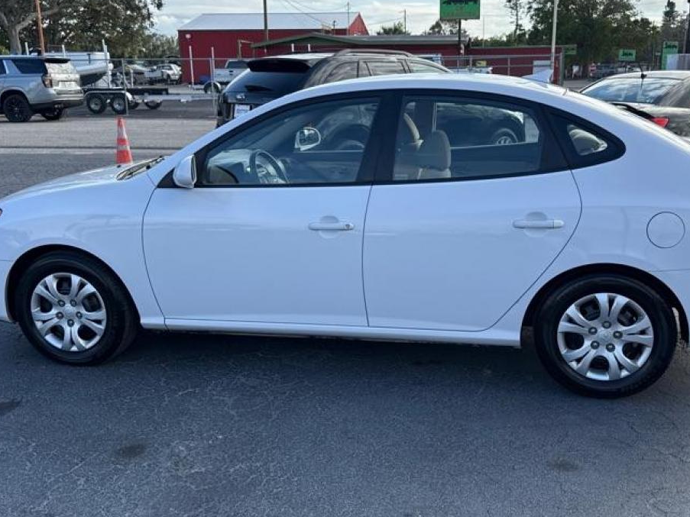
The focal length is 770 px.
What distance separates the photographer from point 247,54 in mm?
62561

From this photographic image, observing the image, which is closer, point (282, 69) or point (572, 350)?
point (572, 350)

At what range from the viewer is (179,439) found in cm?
375

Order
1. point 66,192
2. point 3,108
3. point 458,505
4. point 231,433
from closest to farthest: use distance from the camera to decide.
point 458,505 → point 231,433 → point 66,192 → point 3,108

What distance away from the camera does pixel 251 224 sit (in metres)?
4.12

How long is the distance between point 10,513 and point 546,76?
454 centimetres

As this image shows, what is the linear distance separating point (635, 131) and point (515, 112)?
618mm

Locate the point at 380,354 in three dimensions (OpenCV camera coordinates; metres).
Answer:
(0.22, 0.59, 4.68)

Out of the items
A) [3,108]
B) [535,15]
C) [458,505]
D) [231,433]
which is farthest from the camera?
[535,15]

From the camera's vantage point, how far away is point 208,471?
3.45 m

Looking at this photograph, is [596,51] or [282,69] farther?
[596,51]

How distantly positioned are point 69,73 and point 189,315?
2049 centimetres

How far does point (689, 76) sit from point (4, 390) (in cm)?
790

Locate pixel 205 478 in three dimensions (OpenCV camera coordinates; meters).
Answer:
(-0.61, 0.96, 3.40)

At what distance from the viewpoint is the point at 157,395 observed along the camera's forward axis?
4232 mm

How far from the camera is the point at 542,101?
396 centimetres

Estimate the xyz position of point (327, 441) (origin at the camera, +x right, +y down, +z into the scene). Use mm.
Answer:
(-81, 872, 3673)

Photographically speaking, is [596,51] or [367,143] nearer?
[367,143]

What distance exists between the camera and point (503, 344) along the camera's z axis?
13.2 ft

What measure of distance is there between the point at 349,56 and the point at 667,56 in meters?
41.2

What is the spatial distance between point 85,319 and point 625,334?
3012mm

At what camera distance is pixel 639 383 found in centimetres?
390

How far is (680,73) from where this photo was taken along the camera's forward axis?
8921 mm
